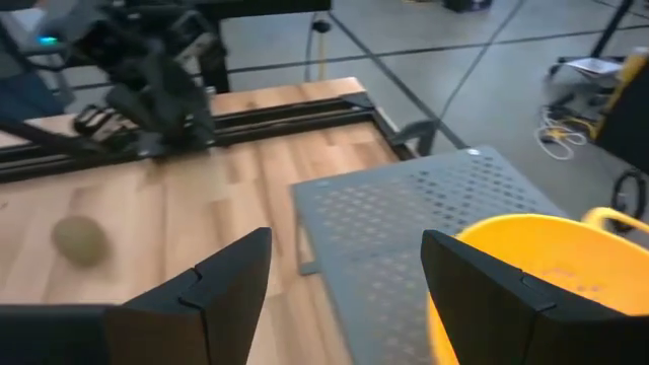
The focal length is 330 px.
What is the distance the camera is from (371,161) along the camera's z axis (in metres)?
0.579

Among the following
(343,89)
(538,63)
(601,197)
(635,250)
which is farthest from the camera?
(538,63)

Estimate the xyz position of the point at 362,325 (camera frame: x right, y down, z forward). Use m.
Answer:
(0.027, 0.095, 0.221)

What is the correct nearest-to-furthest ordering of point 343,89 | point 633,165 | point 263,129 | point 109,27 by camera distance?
point 109,27 < point 263,129 < point 343,89 < point 633,165

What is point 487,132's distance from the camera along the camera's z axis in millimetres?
2194

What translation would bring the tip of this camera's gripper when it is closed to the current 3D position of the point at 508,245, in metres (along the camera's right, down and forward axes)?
(0.109, 0.020, 0.099)

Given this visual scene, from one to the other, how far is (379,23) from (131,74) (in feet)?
12.430

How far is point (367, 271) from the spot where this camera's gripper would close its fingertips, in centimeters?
15.1

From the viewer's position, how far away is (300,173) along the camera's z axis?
55.2 centimetres

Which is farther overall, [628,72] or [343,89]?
[628,72]

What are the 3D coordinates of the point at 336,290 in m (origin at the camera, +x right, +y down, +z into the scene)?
(0.010, 0.076, 0.239)

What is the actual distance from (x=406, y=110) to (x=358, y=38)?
137.8 cm

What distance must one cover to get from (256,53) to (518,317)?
3.235 meters

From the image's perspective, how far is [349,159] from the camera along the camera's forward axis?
581 mm

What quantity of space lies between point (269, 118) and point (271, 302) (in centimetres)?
37.4

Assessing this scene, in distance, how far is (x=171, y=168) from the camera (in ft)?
1.806

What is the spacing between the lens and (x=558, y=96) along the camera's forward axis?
256.0 cm

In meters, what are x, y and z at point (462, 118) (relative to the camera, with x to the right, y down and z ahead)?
(0.996, -0.479, 2.312)

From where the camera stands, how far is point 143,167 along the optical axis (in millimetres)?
550

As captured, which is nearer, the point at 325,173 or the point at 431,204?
the point at 431,204

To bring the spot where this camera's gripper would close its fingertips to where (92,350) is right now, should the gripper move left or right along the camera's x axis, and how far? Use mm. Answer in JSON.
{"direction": "left", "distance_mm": 36}

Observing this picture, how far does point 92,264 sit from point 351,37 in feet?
11.125

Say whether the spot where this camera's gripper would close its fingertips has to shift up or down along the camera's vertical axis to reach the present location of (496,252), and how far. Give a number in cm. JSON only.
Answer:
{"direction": "down", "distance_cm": 2.4}

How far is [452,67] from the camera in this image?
2.903 meters

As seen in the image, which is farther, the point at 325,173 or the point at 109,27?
the point at 325,173

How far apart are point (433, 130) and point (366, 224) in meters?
0.389

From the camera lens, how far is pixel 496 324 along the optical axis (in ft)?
0.240
